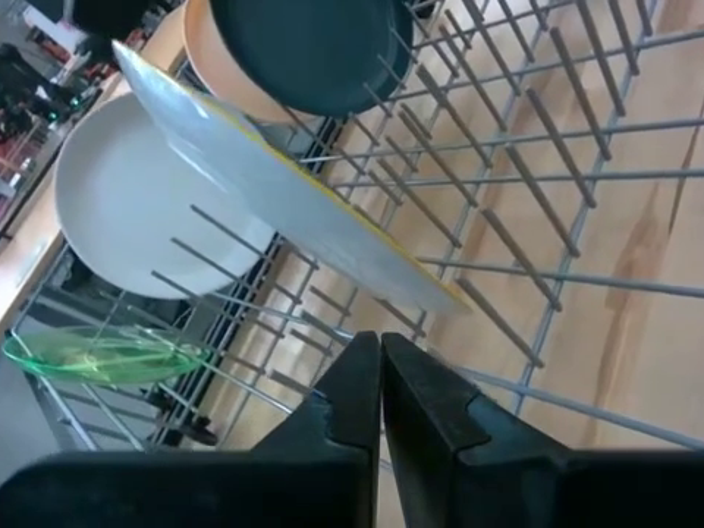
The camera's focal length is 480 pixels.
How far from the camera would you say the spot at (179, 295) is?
roughly 412 millimeters
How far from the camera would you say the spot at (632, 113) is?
roughly 331 millimeters
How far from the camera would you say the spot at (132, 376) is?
roughly 373 millimeters
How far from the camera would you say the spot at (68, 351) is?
roughly 383 millimeters
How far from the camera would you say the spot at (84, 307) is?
roughly 1984 millimeters
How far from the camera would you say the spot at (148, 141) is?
roughly 434 millimeters
